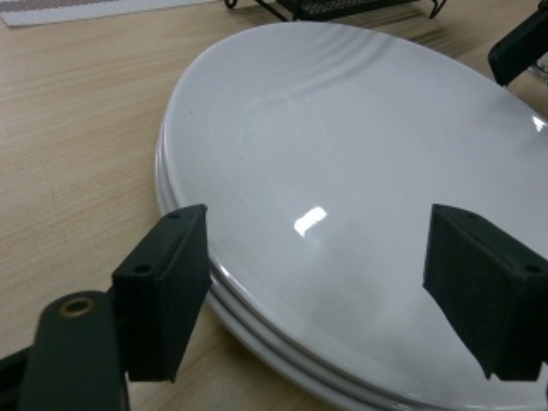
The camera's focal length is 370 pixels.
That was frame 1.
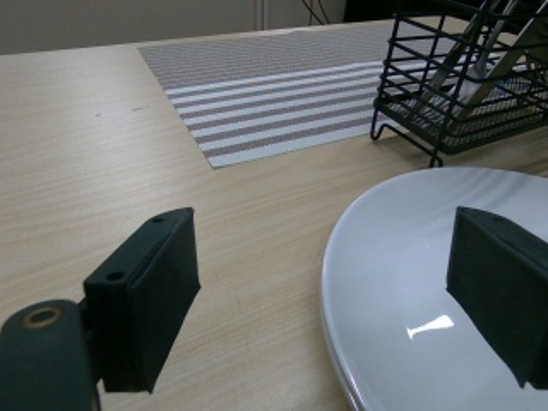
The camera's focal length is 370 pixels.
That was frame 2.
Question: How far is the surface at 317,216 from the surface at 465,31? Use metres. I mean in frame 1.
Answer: 0.303 m

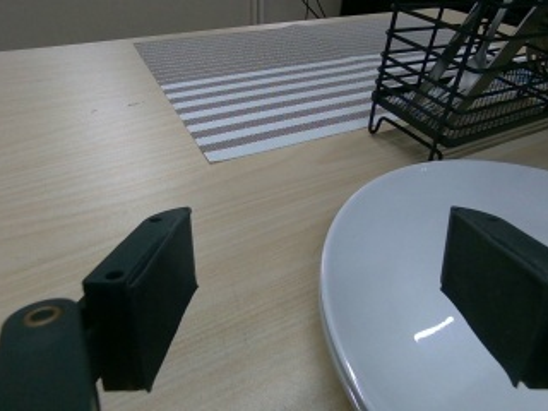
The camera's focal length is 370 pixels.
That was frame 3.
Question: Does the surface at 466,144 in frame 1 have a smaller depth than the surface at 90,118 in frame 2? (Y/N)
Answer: Y

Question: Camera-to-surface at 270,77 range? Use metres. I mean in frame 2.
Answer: 0.400 m

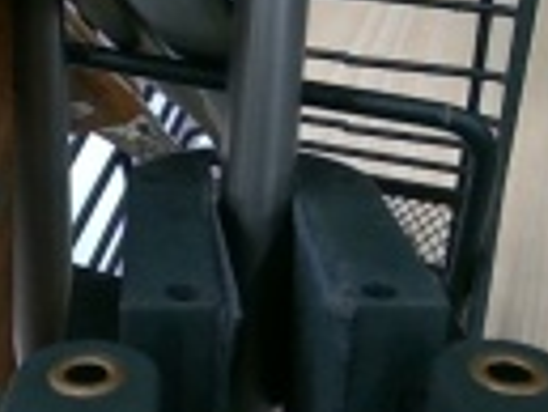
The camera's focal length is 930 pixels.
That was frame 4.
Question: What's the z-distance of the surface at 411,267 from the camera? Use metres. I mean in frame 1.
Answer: 0.132 m

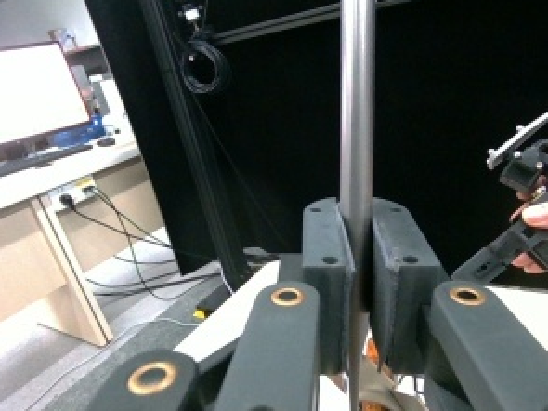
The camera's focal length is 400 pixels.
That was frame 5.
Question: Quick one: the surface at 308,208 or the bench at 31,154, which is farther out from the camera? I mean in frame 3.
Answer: the bench at 31,154

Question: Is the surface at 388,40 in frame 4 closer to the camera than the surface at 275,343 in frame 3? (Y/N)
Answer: N

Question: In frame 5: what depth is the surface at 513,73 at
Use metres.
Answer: 0.898 m

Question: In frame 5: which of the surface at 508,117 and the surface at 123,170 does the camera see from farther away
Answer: the surface at 123,170

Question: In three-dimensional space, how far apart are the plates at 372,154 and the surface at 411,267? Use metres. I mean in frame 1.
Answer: 0.069 m

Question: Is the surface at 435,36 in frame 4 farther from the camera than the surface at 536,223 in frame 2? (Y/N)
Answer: Y

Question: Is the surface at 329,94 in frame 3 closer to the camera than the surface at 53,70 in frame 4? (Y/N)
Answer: N

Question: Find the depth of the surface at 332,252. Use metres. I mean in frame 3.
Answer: 0.166 m

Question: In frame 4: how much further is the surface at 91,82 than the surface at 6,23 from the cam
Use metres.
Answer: 0.042 m

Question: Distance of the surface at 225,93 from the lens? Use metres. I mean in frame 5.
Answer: 1.465 m

